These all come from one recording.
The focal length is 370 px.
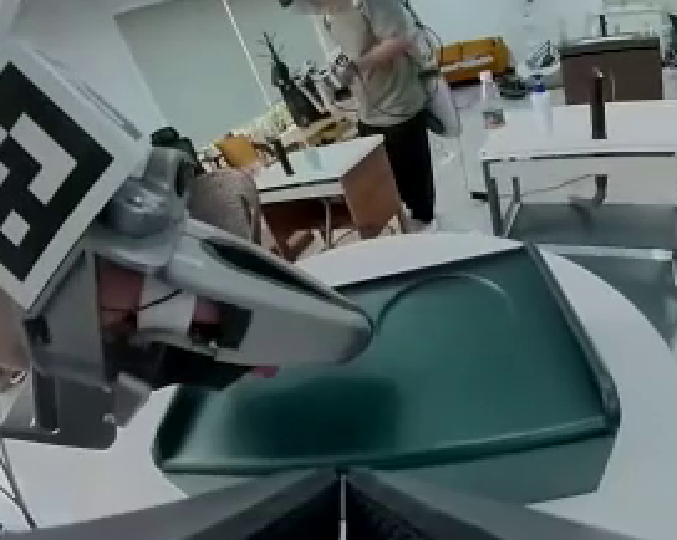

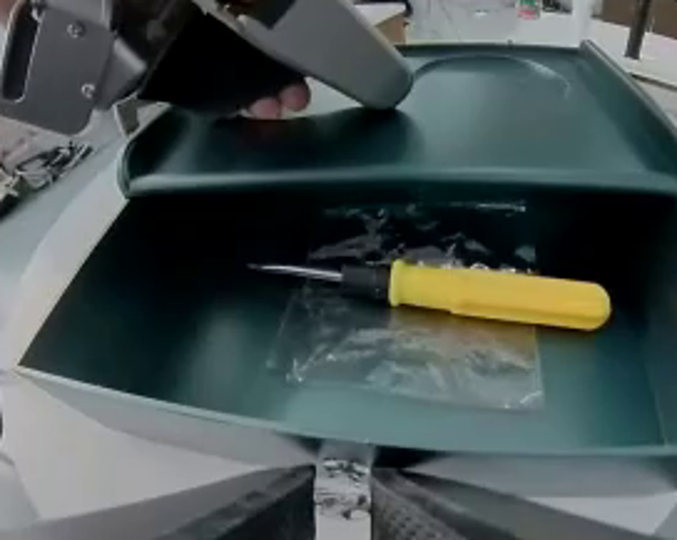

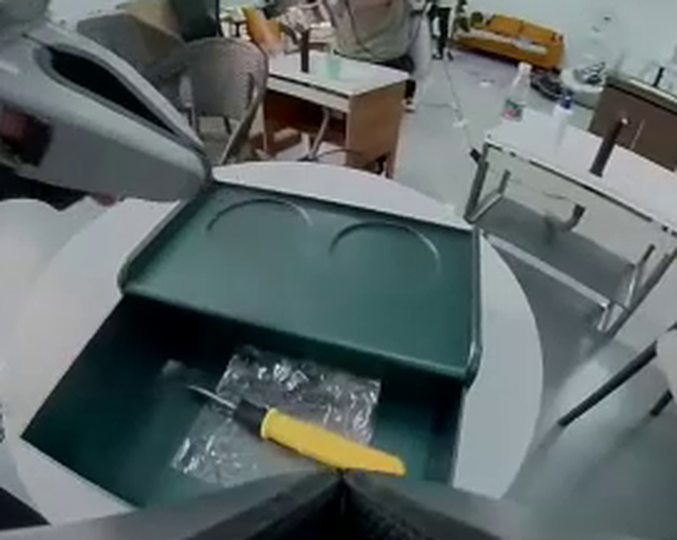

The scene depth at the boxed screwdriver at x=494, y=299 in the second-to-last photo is 0.151 meters.
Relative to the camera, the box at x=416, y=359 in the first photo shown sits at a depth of 0.201 meters.
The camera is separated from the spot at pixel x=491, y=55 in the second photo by 0.199 meters.
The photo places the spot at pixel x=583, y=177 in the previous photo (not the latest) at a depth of 0.118 meters.
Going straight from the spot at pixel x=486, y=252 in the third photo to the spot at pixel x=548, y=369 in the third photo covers 0.888 meters.
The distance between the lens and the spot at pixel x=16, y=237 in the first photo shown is 0.099 meters.
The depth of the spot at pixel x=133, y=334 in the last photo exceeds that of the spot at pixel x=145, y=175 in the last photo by 0.119 meters.
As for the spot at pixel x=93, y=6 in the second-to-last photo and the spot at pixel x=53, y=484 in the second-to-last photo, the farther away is the spot at pixel x=53, y=484 in the second-to-last photo.
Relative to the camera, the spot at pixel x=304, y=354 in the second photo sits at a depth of 0.164 meters.
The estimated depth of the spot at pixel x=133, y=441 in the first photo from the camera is 0.314 meters.
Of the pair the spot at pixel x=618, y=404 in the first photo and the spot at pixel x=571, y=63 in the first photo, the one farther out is the spot at pixel x=571, y=63 in the first photo.
